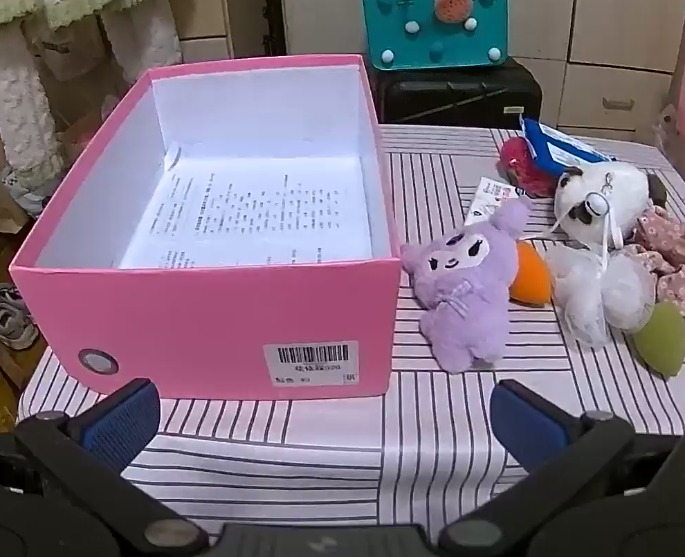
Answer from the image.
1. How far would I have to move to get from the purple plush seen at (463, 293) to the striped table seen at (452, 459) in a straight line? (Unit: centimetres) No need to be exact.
Somewhere around 10 centimetres.
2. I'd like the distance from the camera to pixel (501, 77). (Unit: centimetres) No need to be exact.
It's roughly 99 centimetres from the lens.
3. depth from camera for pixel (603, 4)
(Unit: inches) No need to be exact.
About 40 inches from the camera.
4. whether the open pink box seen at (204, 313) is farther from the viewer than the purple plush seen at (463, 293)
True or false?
false
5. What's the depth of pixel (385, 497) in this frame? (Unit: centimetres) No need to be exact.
Depth: 28 centimetres.
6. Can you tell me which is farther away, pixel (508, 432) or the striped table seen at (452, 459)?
the striped table seen at (452, 459)
